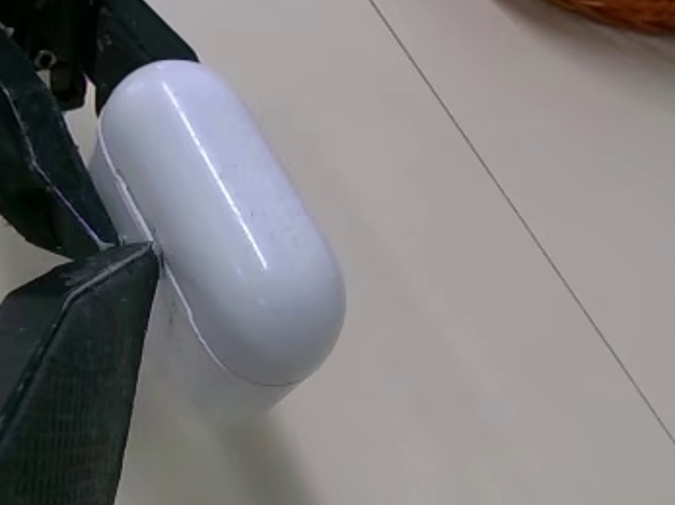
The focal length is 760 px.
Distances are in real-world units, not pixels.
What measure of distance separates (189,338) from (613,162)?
0.34 metres

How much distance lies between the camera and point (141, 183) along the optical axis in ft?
0.38

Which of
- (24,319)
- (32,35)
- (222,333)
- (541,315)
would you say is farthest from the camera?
(541,315)

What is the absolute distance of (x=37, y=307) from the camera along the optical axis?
7.7 centimetres

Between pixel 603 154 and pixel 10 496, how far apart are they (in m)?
0.39

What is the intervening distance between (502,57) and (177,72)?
35.7cm

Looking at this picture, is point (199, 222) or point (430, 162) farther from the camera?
point (430, 162)

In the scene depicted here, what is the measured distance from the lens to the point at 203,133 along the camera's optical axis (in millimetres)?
114

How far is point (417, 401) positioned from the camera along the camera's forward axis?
11.14 inches

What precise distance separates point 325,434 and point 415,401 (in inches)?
1.49

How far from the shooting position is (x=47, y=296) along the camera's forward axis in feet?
0.26

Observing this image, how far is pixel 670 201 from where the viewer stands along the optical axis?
39.4 centimetres

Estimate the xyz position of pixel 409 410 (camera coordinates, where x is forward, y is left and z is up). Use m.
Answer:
(0.280, -0.026, -0.057)

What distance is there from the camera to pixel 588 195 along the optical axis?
382 millimetres

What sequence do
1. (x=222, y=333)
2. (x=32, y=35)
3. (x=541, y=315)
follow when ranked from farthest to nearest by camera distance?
(x=541, y=315) > (x=32, y=35) > (x=222, y=333)

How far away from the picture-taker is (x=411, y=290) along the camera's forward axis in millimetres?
316

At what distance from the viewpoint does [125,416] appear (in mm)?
94

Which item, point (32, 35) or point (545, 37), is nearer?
point (32, 35)

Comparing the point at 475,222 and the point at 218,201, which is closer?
the point at 218,201

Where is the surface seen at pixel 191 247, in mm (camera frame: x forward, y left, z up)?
(107, 20, 1)

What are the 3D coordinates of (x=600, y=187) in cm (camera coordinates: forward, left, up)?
(38.9, -13.7, 3.4)

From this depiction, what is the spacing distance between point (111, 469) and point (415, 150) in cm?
30.0
